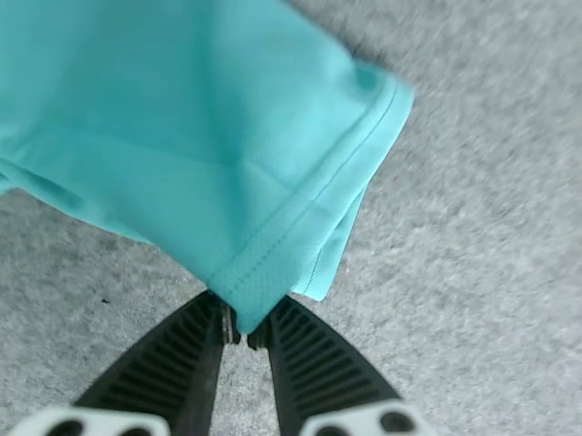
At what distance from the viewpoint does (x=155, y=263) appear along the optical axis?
9.22 inches

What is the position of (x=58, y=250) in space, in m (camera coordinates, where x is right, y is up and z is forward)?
(-0.125, -0.020, 0.230)

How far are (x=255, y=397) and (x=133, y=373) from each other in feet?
0.615

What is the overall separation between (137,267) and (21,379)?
101 mm

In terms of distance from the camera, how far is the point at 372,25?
21.9cm

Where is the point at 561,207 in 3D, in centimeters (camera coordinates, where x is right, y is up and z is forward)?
(16.1, 0.4, 24.1)

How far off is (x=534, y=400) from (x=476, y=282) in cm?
8.9

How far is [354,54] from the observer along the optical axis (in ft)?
0.725

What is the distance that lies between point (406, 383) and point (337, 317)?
0.210 feet

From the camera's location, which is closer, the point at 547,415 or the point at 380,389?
the point at 380,389

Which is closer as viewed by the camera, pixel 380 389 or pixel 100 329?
pixel 380 389

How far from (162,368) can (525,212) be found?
226 mm

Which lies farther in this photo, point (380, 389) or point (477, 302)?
point (477, 302)

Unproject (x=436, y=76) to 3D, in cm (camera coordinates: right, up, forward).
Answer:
(8.2, 7.5, 22.5)

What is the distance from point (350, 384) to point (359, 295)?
16.2cm

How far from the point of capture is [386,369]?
0.257 meters

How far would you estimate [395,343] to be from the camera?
0.254 m

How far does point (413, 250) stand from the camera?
242 mm

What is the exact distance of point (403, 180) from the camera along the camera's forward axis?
233 millimetres

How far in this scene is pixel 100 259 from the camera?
232mm

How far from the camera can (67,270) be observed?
232 millimetres
